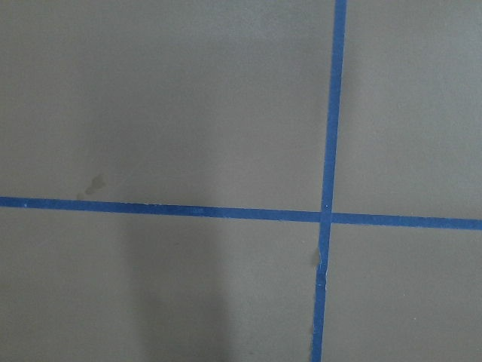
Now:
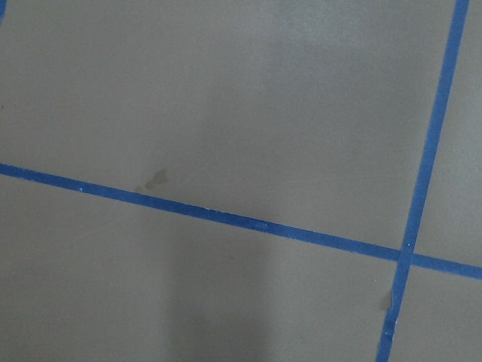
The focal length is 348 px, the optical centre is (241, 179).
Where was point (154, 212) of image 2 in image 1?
[98, 215]
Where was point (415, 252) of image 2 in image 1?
[333, 211]
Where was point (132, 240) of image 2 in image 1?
[82, 244]
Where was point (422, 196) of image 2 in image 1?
[332, 162]
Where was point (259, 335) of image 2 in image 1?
[212, 307]
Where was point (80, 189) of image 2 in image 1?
[24, 205]
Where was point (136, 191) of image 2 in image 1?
[78, 198]
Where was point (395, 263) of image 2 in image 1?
[318, 224]
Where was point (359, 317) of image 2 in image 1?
[295, 275]
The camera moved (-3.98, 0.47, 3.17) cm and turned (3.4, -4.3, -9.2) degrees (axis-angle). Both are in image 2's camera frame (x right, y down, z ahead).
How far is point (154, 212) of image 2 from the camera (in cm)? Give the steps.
Same point in image 1: (98, 215)
Lens distortion: small
Without the rotation = (98, 215) rotated by (-3.4, 4.3, 9.2) degrees = (121, 214)
Disparity in x = 121 - 154 = -33 px
Pixels from centre = 121 - 241 = -120 px
Depth = (focal length × move right - pixels from centre × move ahead) / disparity = (348 × (-3.98) - (-120) × 3.17) / (-33) = (-1385.04 - (-380.4)) / (-33) = -1004.64 / (-33) = 30.4 cm
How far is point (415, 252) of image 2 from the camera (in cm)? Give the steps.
Same point in image 1: (333, 211)
Lens distortion: small
Without the rotation = (333, 211) rotated by (-3.4, 4.3, 9.2) degrees = (354, 250)
Disparity in x = 354 - 415 = -61 px
Pixels from centre = 354 - 241 = 113 px
Depth = (focal length × move right - pixels from centre × move ahead) / disparity = (348 × (-3.98) - 113 × 3.17) / (-61) = (-1385.04 - 358.21) / (-61) = -1743.25 / (-61) = 28.6 cm
